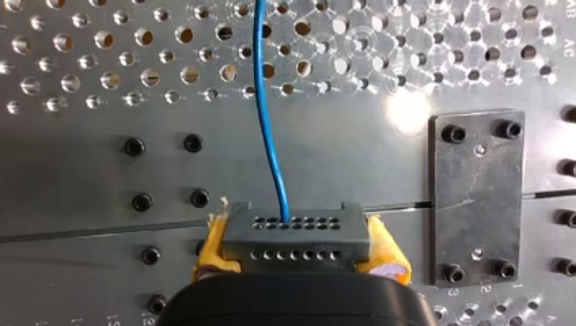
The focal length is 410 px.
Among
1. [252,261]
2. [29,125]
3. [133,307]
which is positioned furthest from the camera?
[133,307]

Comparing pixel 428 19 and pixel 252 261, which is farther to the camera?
pixel 428 19

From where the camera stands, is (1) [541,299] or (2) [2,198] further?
(1) [541,299]

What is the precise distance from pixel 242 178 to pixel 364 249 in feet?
0.406

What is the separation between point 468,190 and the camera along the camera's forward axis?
22.8cm

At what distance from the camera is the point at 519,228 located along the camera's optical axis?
23.5cm

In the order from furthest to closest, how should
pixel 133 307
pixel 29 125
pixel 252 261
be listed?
1. pixel 133 307
2. pixel 29 125
3. pixel 252 261

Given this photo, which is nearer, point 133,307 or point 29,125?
point 29,125

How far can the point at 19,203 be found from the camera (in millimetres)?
219

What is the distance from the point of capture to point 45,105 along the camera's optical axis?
210 mm

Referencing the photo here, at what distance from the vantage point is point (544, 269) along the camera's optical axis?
0.807 ft

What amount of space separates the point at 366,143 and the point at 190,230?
0.109 m

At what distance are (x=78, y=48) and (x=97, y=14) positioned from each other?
0.064ft

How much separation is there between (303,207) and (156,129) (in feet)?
0.294

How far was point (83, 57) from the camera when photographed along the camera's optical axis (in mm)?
207

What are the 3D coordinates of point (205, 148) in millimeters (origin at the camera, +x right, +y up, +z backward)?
(-45, 14, -220)

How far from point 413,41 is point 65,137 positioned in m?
0.188

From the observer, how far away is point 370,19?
21.1 cm

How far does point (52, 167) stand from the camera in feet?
0.711

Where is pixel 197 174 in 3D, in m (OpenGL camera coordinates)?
(-0.050, 0.000, -0.222)

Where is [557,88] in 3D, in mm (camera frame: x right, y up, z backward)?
(147, 47, -225)

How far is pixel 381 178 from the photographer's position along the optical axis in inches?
9.02

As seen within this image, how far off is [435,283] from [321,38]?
0.154 m
